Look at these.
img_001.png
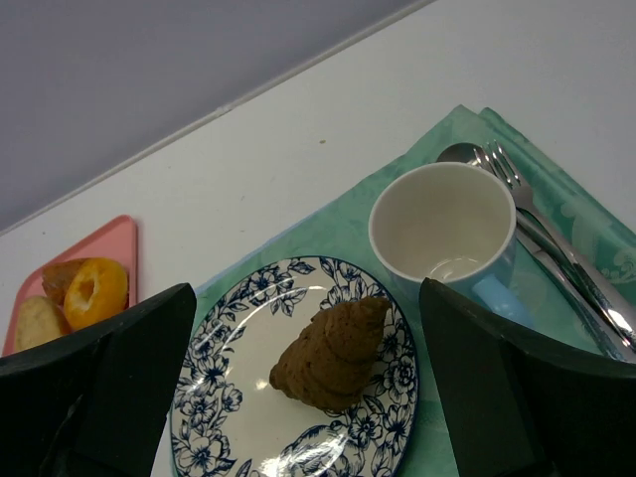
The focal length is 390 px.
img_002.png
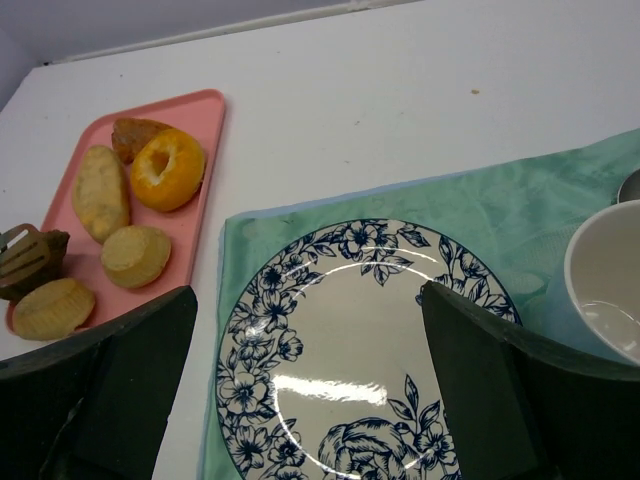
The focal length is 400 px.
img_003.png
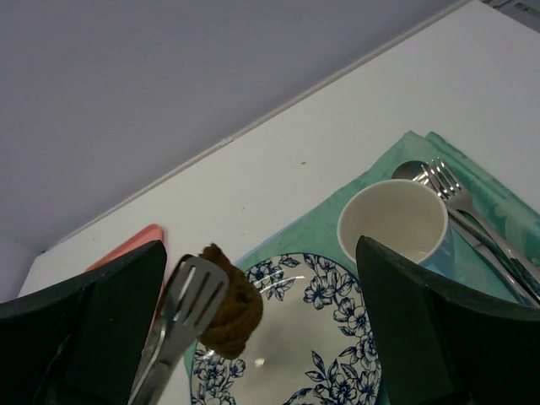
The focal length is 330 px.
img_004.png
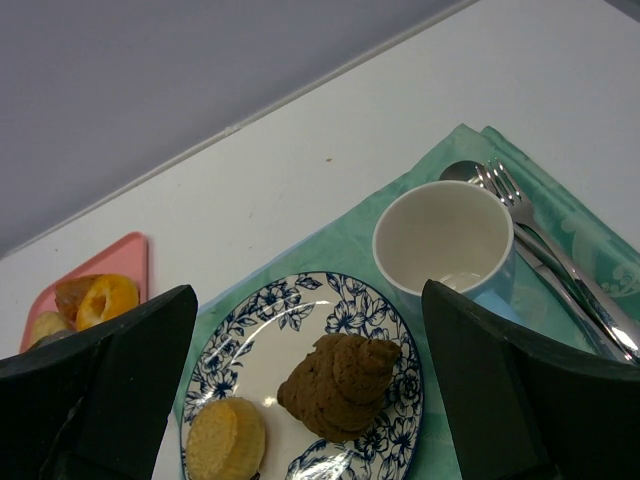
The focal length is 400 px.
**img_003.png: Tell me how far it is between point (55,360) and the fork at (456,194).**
About 34.9cm.

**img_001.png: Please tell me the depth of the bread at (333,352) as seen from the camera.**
Its depth is about 24.3cm.

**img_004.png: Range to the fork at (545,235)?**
Looks like 29.7cm.

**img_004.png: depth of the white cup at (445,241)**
Around 28.9cm.

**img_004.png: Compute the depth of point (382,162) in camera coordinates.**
I'd estimate 43.5cm.

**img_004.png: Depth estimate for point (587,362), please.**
Maybe 7.1cm.

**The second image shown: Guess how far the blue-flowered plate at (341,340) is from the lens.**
It's about 29.2cm away.

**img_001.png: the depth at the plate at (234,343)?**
That's 35.7cm.

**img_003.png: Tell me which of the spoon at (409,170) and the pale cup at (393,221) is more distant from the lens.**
The spoon.

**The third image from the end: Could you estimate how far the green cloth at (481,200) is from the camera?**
31.6cm, roughly.

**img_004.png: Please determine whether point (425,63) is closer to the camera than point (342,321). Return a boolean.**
false

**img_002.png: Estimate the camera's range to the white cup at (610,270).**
Maybe 22.3cm.

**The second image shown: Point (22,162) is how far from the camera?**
It's roughly 56.8cm from the lens.

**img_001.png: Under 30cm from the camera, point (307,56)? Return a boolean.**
false

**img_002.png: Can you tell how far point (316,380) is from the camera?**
Estimated at 28.3cm.

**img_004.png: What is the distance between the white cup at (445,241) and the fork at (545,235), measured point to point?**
About 8.0cm, straight-line.

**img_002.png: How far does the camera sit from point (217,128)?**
Estimated at 45.6cm.

